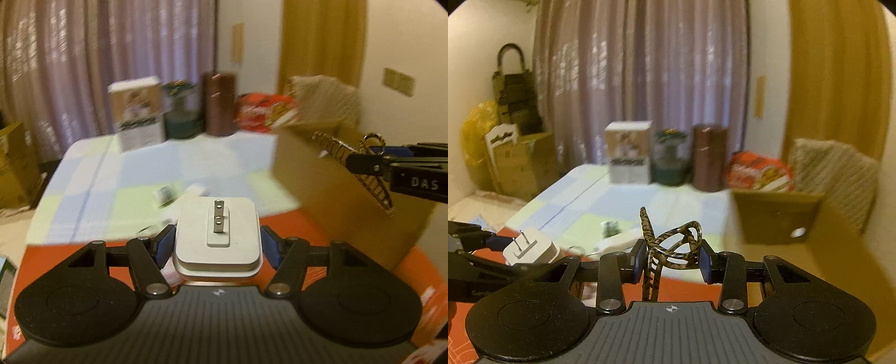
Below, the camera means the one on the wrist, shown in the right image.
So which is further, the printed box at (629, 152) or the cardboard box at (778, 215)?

The printed box sits farther back.

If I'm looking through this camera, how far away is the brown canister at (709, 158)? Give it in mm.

Around 593 millimetres.

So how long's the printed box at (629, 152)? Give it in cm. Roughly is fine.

I'd say 20 centimetres.

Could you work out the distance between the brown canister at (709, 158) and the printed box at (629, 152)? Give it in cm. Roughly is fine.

Somewhere around 24 centimetres.

